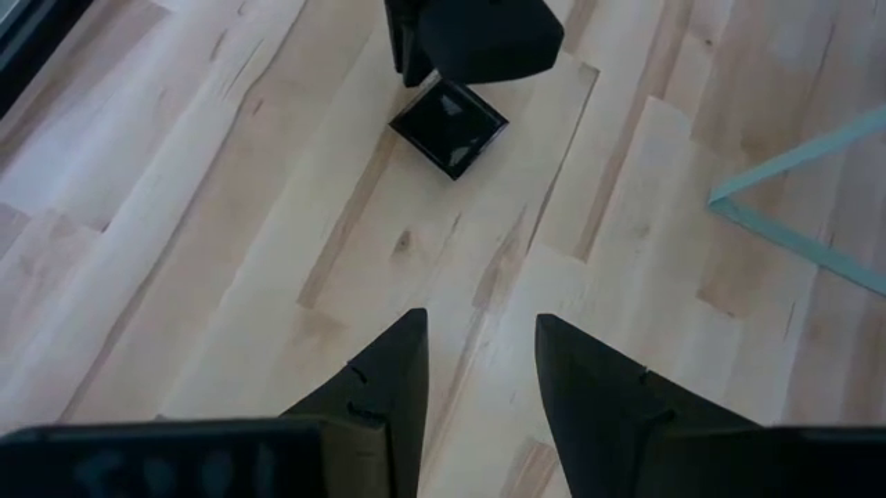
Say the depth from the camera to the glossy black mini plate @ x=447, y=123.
0.33 meters
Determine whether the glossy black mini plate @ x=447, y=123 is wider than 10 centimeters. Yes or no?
No
